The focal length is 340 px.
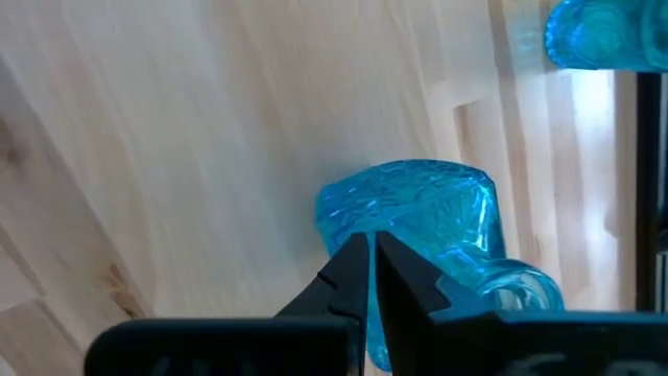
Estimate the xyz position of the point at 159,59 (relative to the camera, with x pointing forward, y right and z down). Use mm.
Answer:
(168, -90, -64)

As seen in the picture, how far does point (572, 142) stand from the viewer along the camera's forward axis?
0.998 ft

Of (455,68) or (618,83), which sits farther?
(618,83)

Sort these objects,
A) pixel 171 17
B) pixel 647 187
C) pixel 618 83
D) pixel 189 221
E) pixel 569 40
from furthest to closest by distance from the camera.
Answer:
pixel 647 187
pixel 618 83
pixel 569 40
pixel 189 221
pixel 171 17

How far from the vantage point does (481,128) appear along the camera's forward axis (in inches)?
10.87

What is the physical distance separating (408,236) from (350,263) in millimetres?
60

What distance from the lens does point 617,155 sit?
322 mm

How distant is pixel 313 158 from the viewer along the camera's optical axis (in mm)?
201

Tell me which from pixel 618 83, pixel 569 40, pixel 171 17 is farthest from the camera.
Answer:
pixel 618 83

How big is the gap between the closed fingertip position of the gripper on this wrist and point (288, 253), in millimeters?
113

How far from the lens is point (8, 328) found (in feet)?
0.727

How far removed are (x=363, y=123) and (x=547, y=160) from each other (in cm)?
19.8

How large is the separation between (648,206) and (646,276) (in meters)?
0.084

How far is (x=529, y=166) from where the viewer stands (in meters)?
0.298

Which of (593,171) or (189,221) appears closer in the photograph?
(189,221)

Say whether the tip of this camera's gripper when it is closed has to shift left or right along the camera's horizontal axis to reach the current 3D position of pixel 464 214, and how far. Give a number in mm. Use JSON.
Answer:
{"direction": "right", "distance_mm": 39}

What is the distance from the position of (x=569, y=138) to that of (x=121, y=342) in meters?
0.357

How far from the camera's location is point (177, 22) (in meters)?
0.166

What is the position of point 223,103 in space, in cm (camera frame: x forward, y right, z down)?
(18.1, -6.2, -4.5)

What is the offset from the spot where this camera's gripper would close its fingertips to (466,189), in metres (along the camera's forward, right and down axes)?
(0.024, 0.039, -0.018)

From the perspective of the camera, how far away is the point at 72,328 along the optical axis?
9.14 inches

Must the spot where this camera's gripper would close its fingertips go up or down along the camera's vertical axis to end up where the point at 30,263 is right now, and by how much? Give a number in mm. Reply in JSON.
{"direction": "down", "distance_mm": 30}

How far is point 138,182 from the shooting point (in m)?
0.179

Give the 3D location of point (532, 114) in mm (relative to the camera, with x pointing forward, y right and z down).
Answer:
(286, 163, -63)

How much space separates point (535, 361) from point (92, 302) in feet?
0.918

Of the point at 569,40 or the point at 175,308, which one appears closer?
the point at 175,308
